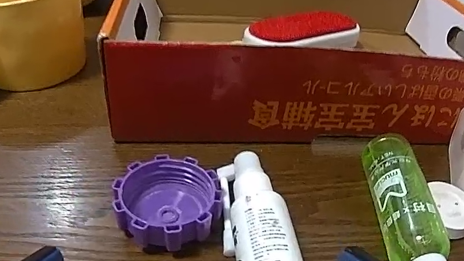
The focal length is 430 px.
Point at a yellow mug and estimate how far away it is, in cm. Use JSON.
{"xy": [19, 31], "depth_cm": 29.5}
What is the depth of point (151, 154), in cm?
26.5
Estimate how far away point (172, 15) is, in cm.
44.7
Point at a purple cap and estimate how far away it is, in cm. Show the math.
Position in the image: (166, 201)
Edges: (116, 216), (220, 190)
Span in pixels = sqrt((220 - 116)^2 + (216 - 190)^2) = 107 px
True span: about 5.1 cm
Depth = focal length * true span / span in pixels = 430 * 5.1 / 107 = 20.5 cm
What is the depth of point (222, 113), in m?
0.26
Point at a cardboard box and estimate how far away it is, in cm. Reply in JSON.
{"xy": [319, 101], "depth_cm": 25.6}
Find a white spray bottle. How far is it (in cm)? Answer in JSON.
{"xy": [264, 242], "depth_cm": 17.8}
